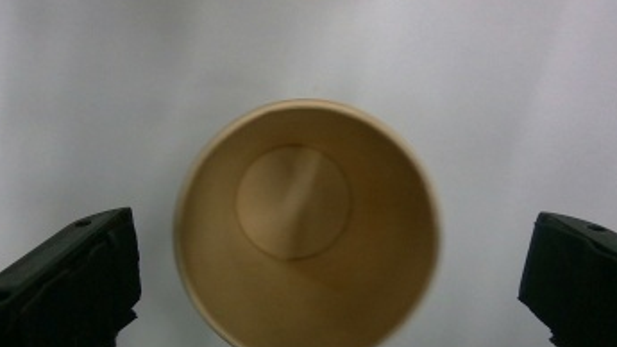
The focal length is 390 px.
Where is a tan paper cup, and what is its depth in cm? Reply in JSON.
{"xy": [308, 217], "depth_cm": 18.3}
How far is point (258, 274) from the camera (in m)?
0.157
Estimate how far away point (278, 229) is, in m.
0.183
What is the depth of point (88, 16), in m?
0.168
